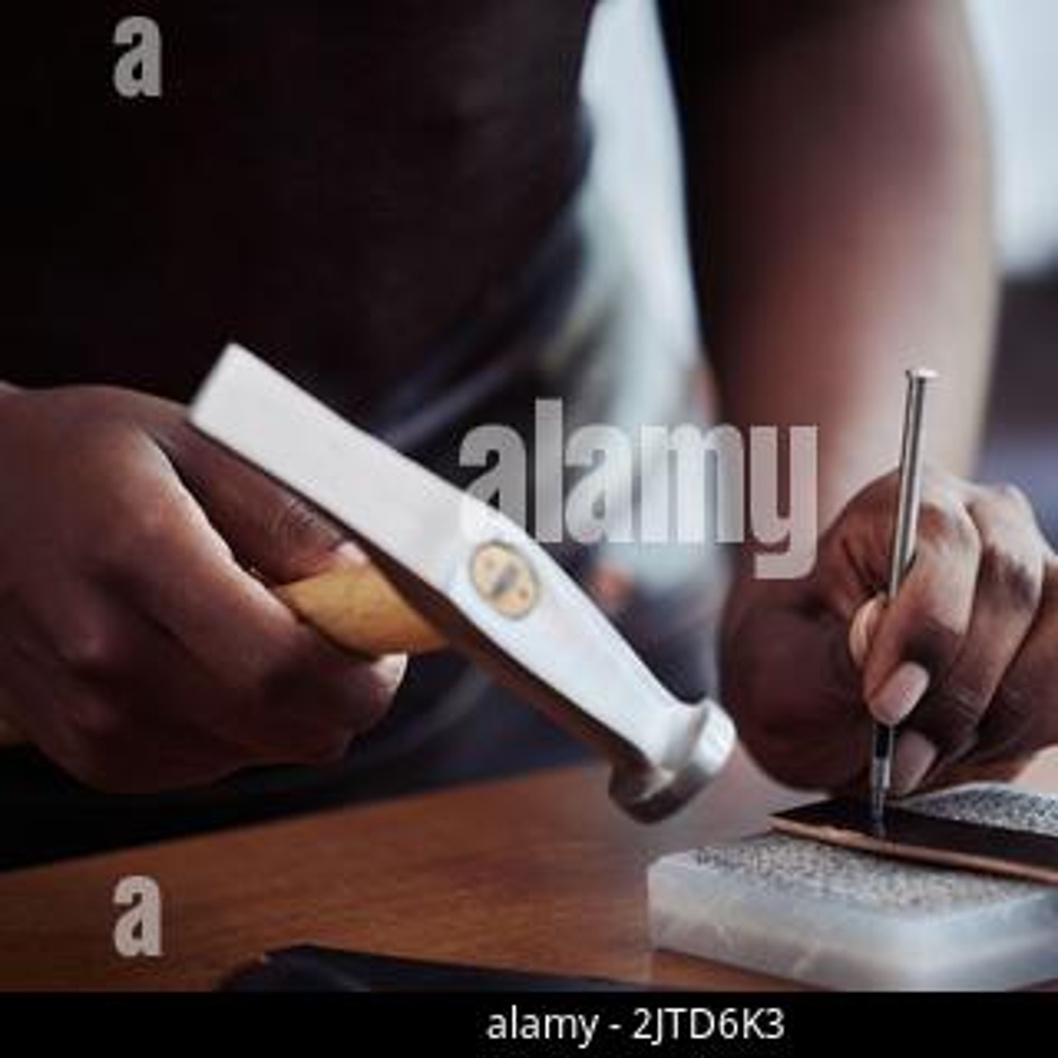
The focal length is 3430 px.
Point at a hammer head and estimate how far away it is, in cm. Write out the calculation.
Pixel: (474, 586)
Endpoints: (216, 368), (705, 778)
Span in pixels = √((705 − 216)² + (778 − 368)²) = 638 px
True span ≈ 12.0 cm
Depth = focal length × true span / span in pixels = 3430 × 12.0 / 638 = 64.5 cm
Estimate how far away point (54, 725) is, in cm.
74.1
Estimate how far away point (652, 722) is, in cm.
67.3
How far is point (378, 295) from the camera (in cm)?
95.9
